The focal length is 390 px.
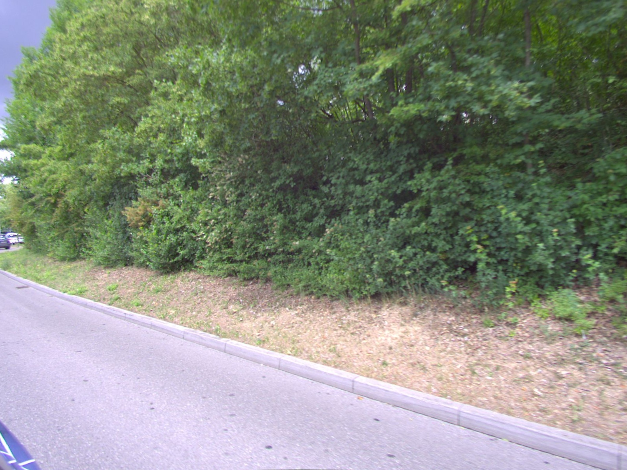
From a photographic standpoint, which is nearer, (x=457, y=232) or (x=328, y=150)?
(x=457, y=232)

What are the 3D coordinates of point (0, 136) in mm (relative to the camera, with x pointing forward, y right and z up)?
(19444, -15859, 4843)

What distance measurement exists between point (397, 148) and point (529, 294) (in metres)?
2.28

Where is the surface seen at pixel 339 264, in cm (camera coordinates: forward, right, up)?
(587, 39, -43)

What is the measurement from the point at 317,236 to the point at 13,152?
1978 cm

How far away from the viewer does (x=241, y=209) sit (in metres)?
7.57

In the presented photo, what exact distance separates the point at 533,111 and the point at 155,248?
25.3 feet

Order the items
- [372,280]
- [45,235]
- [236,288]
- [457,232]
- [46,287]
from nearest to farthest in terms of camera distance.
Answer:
1. [457,232]
2. [372,280]
3. [236,288]
4. [46,287]
5. [45,235]

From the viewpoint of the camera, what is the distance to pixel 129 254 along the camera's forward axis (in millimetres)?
10524

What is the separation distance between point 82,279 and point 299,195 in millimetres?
7853

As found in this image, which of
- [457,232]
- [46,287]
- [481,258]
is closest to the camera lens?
[481,258]

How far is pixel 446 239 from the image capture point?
15.6 ft

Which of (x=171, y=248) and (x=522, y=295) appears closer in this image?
(x=522, y=295)

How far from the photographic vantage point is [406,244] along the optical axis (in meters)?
5.02

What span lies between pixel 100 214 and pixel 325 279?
9356 millimetres

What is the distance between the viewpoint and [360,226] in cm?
558

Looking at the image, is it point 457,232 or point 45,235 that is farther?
point 45,235

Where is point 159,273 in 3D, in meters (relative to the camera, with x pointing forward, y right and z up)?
(9.17, -3.64, -0.90)

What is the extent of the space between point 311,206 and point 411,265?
81.0 inches

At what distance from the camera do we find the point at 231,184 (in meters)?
7.40

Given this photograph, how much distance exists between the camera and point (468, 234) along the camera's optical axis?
4.44 m

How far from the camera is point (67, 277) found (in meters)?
11.8

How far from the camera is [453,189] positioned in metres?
4.41
